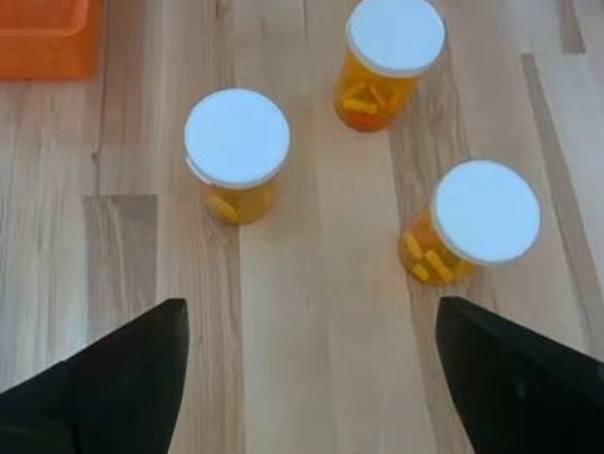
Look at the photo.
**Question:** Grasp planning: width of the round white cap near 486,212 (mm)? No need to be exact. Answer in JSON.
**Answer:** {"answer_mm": 44}

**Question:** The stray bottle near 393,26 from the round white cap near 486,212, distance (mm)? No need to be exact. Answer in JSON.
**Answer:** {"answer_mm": 98}

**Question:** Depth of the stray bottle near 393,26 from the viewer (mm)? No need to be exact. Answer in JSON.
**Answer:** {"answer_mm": 243}

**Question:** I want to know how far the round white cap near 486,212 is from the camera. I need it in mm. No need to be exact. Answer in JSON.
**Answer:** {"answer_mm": 215}

